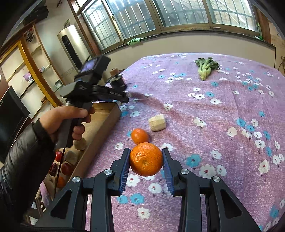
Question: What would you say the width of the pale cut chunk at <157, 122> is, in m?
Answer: 0.032 meters

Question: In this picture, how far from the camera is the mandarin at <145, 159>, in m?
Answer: 0.101 meters

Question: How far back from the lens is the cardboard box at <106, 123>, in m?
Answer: 0.249 meters

